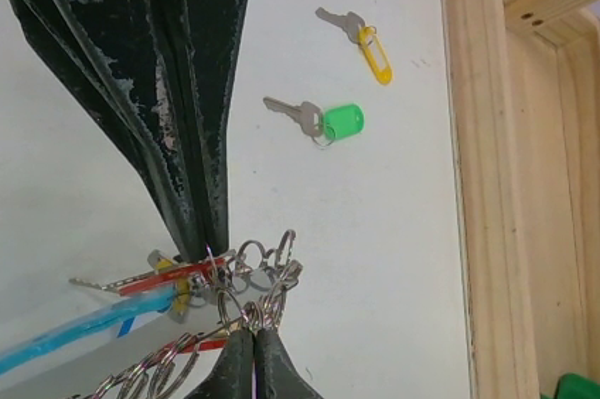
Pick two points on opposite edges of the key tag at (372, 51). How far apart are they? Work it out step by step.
True span ≈ 4.8 cm
Opposite edges: (363, 27), (386, 84)
Span in pixels = √((386 − 363)² + (84 − 27)²) = 61 px
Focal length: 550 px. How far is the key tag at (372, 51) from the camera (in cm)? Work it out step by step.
Depth = focal length × true span ÷ span in pixels = 550 × 4.8 ÷ 61 = 43.3 cm
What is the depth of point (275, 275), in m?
0.18
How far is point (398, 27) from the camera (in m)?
0.47
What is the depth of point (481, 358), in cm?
46.9
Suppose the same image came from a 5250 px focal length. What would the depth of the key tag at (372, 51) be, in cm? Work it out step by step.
Depth = focal length × true span ÷ span in pixels = 5250 × 4.8 ÷ 61 = 413.1 cm
